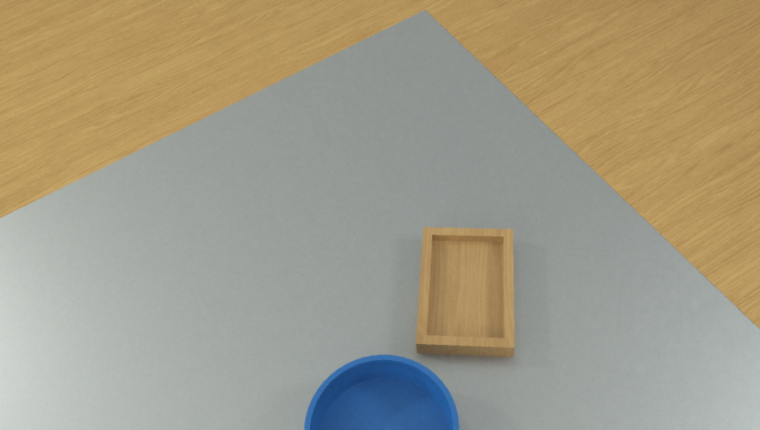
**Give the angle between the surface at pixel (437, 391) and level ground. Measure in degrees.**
86

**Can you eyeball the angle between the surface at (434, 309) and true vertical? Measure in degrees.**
90

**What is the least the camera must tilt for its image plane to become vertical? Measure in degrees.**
55

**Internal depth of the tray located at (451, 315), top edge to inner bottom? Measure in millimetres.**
8

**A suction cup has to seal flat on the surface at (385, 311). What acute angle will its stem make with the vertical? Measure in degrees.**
0

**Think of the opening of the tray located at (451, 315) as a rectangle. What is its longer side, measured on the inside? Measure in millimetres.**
85

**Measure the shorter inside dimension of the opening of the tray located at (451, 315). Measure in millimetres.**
54

